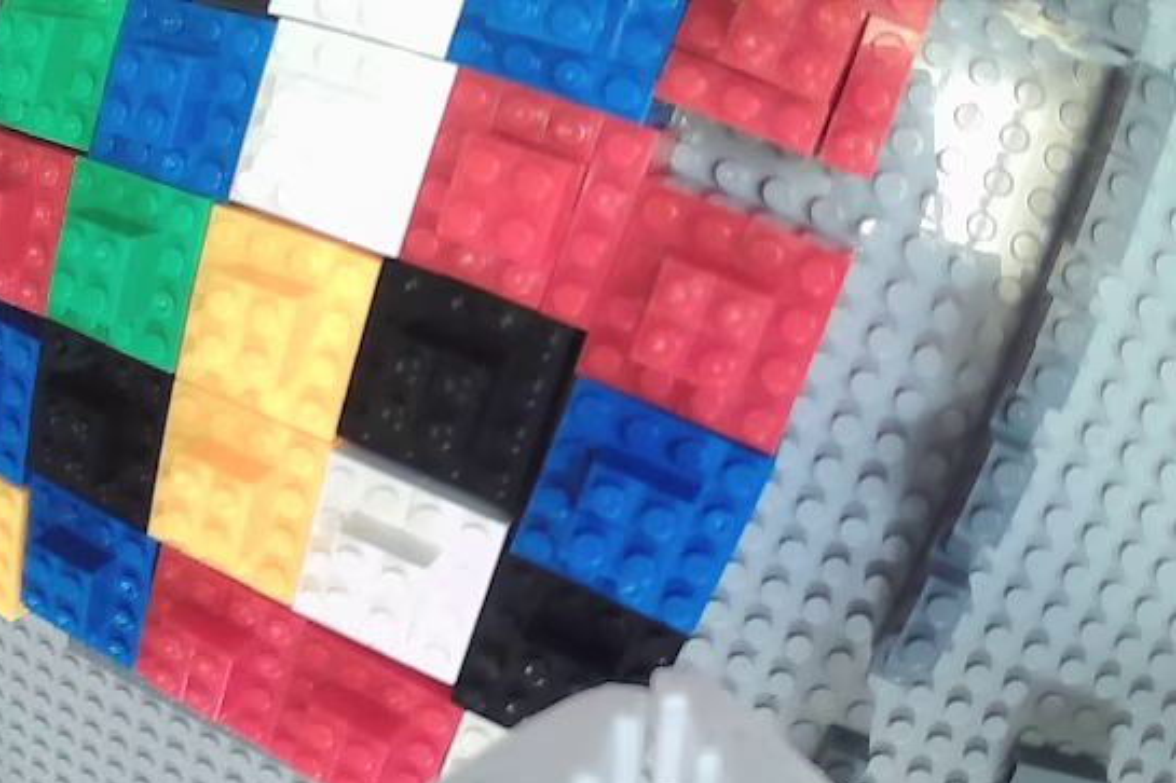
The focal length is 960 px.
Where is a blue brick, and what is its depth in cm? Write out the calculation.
Pixel: (646, 497)
Edge pixels: (601, 593), (677, 419)
Size in the image = sqrt((677 - 601)^2 + (593 - 419)^2) = 190 px
Physical size ≈ 3.2 cm
Distance from the camera = focal length * physical size / size in the image = 960 * 3.2 / 190 = 16.2 cm
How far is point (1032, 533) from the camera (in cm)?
16.5
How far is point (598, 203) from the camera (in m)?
0.149
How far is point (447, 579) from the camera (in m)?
0.171
